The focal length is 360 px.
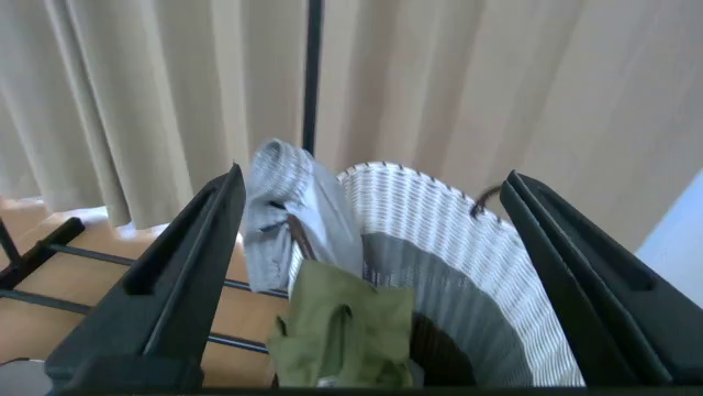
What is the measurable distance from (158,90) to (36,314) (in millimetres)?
561

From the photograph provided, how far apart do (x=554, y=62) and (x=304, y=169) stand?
0.598 m

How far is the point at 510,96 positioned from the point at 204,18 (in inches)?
25.36

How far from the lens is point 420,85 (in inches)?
29.39

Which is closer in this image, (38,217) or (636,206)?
(636,206)

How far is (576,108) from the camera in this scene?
0.781 metres

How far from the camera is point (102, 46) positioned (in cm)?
71.5

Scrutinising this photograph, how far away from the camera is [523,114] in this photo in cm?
78.7

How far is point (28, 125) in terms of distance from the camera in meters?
0.817

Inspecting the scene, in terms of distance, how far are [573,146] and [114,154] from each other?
111.6cm

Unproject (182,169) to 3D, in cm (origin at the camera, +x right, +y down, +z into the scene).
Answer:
(-42.4, -7.3, 90.8)

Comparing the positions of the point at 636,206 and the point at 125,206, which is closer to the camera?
the point at 636,206

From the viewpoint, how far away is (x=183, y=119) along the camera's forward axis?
80.3 cm

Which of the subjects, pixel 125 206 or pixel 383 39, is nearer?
pixel 383 39

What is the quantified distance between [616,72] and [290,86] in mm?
681

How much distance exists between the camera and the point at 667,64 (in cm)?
69.9

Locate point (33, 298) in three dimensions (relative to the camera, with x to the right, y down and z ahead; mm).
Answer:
(-714, 226, 798)

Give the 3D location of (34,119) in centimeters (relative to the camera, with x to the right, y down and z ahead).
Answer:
(-72.1, -18.2, 80.8)

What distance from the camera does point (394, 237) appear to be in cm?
70.0

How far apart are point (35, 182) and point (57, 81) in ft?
1.254

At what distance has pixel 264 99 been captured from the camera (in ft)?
2.605
